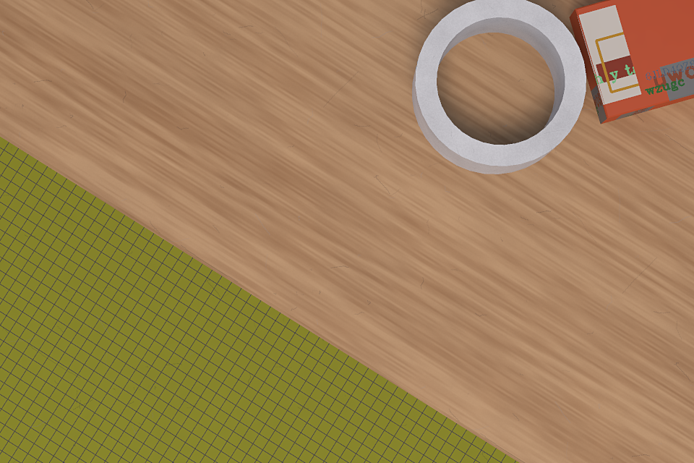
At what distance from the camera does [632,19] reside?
1.000 metres

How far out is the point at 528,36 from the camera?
1.009m

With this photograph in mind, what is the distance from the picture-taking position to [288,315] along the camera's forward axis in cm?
101.7

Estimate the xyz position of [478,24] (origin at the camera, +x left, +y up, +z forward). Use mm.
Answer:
(-79, 124, 992)

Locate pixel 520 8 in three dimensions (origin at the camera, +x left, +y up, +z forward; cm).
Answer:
(-10.3, 13.2, 98.0)

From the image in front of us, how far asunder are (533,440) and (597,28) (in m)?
0.253

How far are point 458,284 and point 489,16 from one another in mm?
165

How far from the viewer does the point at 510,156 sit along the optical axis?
97.4cm

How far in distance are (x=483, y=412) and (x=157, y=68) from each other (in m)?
0.292

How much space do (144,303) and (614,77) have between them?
821 millimetres

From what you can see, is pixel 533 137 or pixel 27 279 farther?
pixel 27 279

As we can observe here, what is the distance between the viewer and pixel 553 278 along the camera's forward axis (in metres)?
1.017

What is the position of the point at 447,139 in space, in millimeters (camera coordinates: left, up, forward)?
(-59, 54, 975)

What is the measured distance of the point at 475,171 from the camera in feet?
3.337

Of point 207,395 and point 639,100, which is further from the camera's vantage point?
point 207,395

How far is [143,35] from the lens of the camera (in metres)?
1.027

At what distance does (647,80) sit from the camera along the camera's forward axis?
99.7 centimetres

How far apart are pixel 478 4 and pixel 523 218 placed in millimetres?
136

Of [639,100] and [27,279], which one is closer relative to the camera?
[639,100]

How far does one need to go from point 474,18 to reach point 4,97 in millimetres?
294

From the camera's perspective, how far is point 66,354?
170.7 cm
